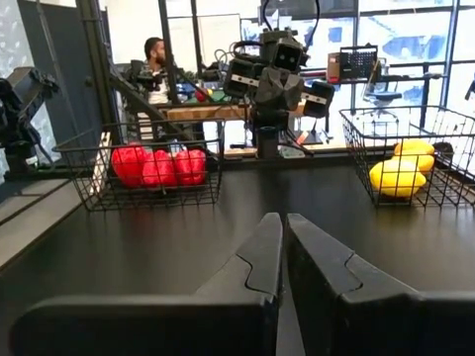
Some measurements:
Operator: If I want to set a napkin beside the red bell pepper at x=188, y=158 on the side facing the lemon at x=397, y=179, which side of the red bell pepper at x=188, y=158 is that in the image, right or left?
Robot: right
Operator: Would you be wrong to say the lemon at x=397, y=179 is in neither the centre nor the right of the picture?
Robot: yes
